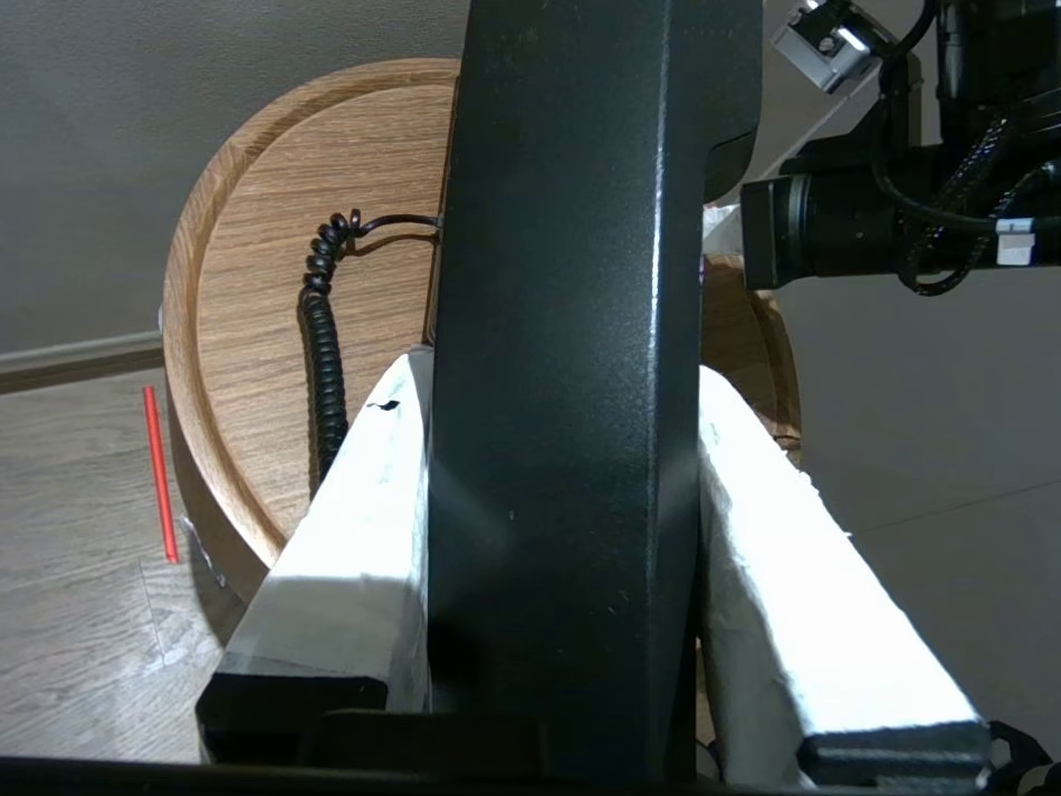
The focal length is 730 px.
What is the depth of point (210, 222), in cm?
40.9
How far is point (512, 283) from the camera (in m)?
0.099
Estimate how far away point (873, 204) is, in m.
0.334
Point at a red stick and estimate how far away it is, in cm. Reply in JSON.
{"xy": [172, 556], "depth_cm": 91.5}
